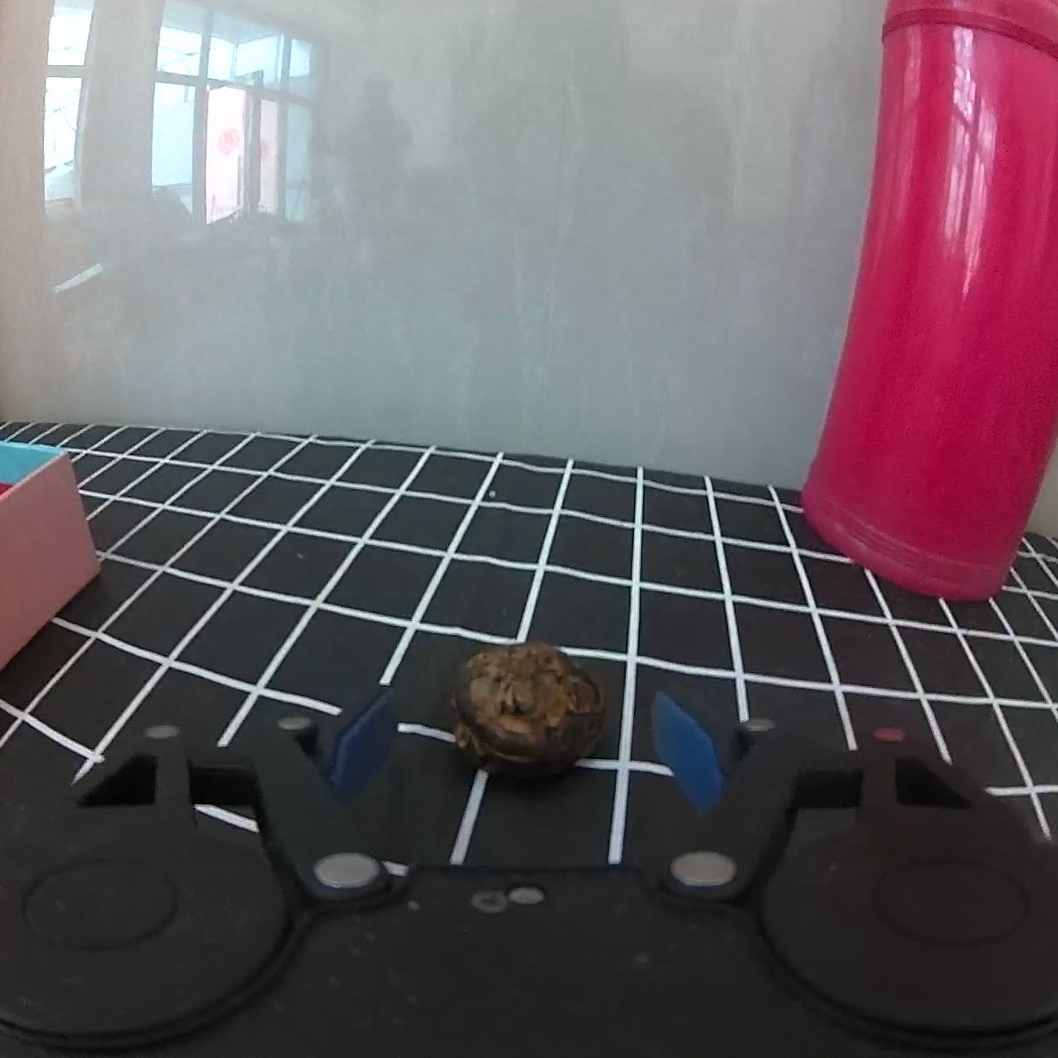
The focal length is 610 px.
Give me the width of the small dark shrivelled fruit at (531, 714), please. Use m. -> ~0.042 m
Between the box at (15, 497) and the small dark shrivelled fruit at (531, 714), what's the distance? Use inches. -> ~8.0 in
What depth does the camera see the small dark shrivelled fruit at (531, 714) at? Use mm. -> ~157 mm
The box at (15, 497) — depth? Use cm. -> ~16.5 cm
